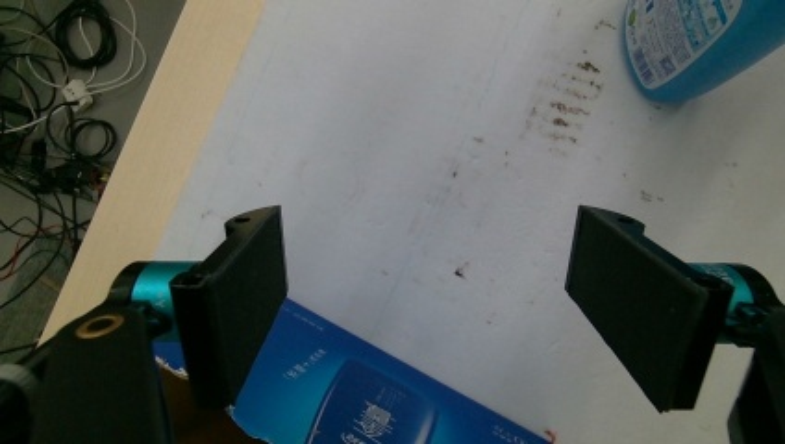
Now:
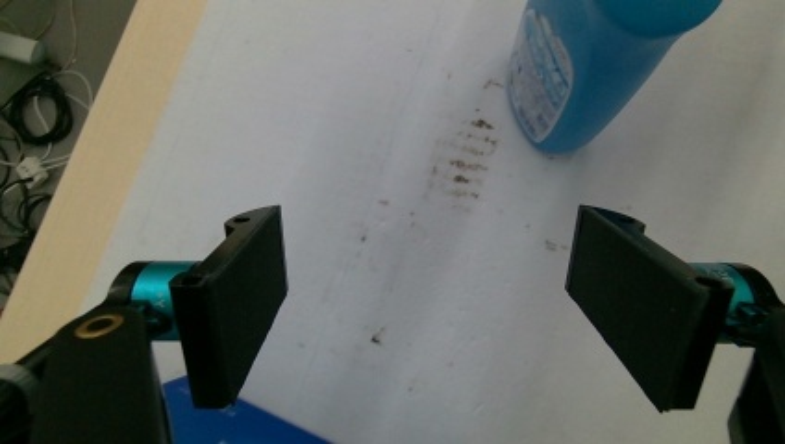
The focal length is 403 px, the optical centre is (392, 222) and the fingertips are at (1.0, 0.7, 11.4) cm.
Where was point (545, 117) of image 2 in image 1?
[673, 60]
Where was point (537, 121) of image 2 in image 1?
[660, 64]
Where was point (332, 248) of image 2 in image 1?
[422, 182]
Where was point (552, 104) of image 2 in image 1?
[691, 44]
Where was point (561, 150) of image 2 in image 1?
[673, 100]
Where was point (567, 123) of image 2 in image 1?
[701, 66]
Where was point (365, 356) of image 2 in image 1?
[447, 287]
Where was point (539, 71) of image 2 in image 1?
[684, 6]
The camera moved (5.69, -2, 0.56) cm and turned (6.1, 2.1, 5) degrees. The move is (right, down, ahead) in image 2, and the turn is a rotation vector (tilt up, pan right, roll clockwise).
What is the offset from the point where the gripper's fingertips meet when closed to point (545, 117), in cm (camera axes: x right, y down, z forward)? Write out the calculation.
Match in image 1: (673, 60)
Lens distortion: small
Without the rotation = (673, 60) rotated by (-6.1, -2.1, -5) degrees = (629, 90)
Shift in x = 629 - 545 = 84 px
Pixels from centre = 629 - 392 = 237 px
Depth = (focal length * move right - pixels from centre * move ahead) / shift = (403 * 5.69 - 237 * 0.56) / 84 = (2293.07 - 132.72) / 84 = 2160.35 / 84 = 25.7 cm
Right of the camera = (x - centre x) * depth / focal length = (545 - 392) * 25.7 / 403 = 9.8 cm
Down from the camera = (y - centre y) * depth / focal length = (117 - 222) * 25.7 / 403 = -6.7 cm
From the fingertips = (right, down, depth) - fingertips = (9.8, -6.7, 25.7) - (1.0, 0.7, 11.4) = (8.8, -7.4, 14.3) cm
Between the fingers? no
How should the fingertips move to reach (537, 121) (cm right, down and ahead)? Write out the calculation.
Match in image 1: (660, 64)
Lens distortion: small
Without the rotation = (660, 64) rotated by (-6.1, -2.1, -5) degrees = (618, 94)
Shift in x = 618 - 537 = 81 px
Pixels from centre = 618 - 392 = 226 px
Depth = (focal length * move right - pixels from centre * move ahead) / shift = (403 * 5.69 - 226 * 0.56) / 81 = (2293.07 - 126.56) / 81 = 2166.51 / 81 = 26.7 cm
Right of the camera = (x - centre x) * depth / focal length = (537 - 392) * 26.7 / 403 = 9.6 cm
Down from the camera = (y - centre y) * depth / focal length = (121 - 222) * 26.7 / 403 = -6.7 cm
From the fingertips = (right, down, depth) - fingertips = (9.6, -6.7, 26.7) - (1.0, 0.7, 11.4) = (8.6, -7.4, 15.3) cm
Between the fingers? no
